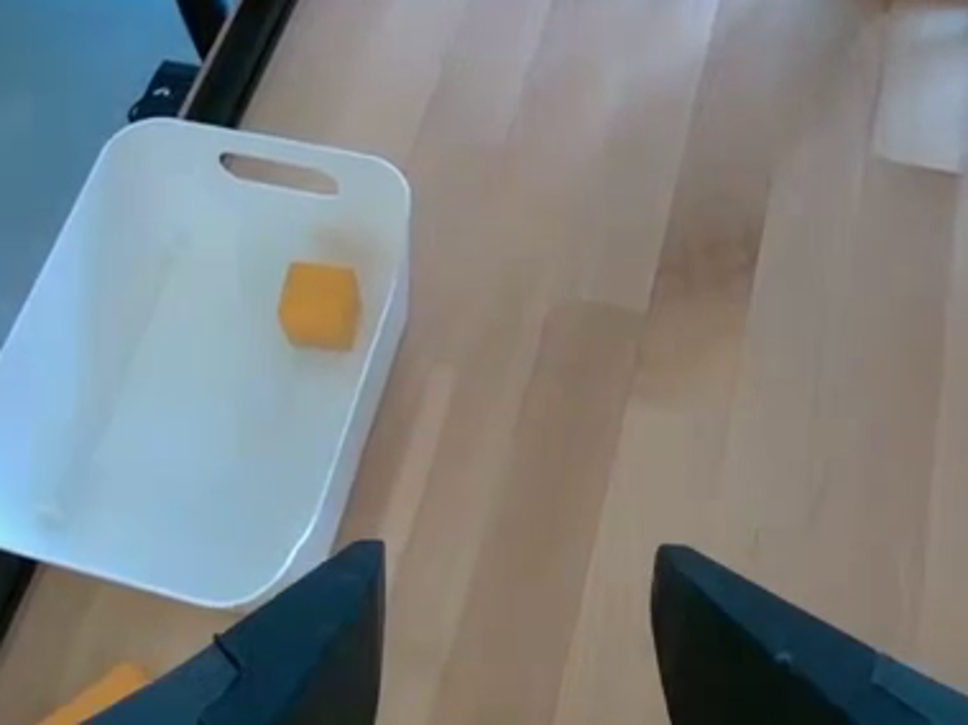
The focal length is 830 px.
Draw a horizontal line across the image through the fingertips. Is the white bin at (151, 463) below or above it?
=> above
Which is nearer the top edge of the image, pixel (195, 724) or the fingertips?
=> the fingertips
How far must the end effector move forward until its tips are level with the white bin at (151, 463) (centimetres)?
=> about 27.3 cm
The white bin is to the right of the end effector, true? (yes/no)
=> no
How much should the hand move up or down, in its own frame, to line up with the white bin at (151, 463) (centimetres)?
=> down: 9.2 cm
